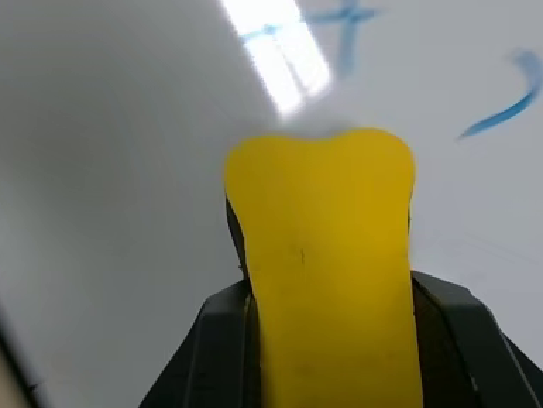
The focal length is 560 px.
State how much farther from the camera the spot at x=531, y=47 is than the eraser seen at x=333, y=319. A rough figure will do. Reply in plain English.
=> Behind the eraser seen at x=333, y=319, at a greater camera distance, sits the spot at x=531, y=47, by 5cm.
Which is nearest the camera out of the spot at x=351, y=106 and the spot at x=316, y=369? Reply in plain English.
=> Comparing the spot at x=351, y=106 and the spot at x=316, y=369, the smaller distance from the camera belongs to the spot at x=316, y=369.
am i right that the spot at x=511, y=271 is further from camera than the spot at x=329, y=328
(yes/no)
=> yes
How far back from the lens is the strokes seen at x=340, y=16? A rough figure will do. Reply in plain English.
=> The photo places the strokes seen at x=340, y=16 at a depth of 13cm.
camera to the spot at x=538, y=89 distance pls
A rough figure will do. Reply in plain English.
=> The spot at x=538, y=89 has a depth from the camera of 13cm.
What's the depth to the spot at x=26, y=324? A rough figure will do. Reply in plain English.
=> The spot at x=26, y=324 appears at a camera distance of 13cm.
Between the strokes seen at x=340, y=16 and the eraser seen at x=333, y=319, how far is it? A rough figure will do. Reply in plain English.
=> Between the eraser seen at x=333, y=319 and the strokes seen at x=340, y=16, the distance is 8cm.
